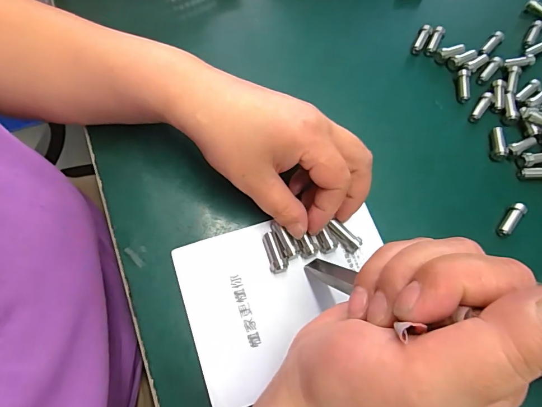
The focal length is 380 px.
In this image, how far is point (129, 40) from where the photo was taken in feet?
0.782

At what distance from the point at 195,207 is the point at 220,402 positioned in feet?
0.408

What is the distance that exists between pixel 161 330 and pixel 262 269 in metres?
0.074

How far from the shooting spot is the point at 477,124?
0.307m

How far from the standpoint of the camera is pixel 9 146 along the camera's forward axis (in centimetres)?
21.3

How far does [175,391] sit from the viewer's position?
22.4 cm

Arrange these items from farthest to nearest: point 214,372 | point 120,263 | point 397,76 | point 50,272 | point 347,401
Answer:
1. point 397,76
2. point 120,263
3. point 214,372
4. point 50,272
5. point 347,401

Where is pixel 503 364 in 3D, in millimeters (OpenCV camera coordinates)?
(64, 44, 104)

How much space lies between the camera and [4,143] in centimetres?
21.2

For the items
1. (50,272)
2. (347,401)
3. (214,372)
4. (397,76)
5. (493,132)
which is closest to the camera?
(347,401)

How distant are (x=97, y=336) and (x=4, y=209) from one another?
0.277ft

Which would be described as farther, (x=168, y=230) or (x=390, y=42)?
(x=390, y=42)

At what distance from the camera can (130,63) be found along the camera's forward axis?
223 millimetres

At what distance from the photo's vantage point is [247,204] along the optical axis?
27.0 centimetres

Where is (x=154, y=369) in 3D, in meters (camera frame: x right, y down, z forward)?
(-0.070, 0.100, 0.229)

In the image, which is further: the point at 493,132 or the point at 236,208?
the point at 493,132

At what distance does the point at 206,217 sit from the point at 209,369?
0.318 ft

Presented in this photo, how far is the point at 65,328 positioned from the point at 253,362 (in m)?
0.107

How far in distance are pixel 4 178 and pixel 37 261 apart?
0.047m

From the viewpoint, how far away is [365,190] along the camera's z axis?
0.252 meters

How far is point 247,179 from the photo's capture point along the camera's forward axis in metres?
0.230

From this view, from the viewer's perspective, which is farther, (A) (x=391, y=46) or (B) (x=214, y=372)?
(A) (x=391, y=46)

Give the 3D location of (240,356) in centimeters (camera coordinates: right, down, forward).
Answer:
(-1.9, 9.3, 23.1)
